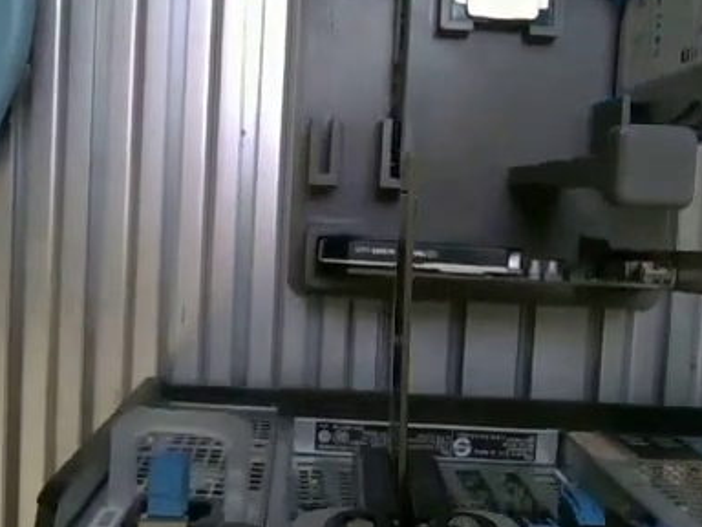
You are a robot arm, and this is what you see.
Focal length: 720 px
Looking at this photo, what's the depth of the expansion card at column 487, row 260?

31.9 cm

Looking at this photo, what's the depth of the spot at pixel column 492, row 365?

40.5 cm

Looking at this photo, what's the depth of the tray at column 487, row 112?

38.6 cm

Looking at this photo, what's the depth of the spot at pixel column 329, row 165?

36.8 cm

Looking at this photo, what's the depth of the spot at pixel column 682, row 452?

36.9 cm

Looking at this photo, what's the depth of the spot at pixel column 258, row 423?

36.7 cm

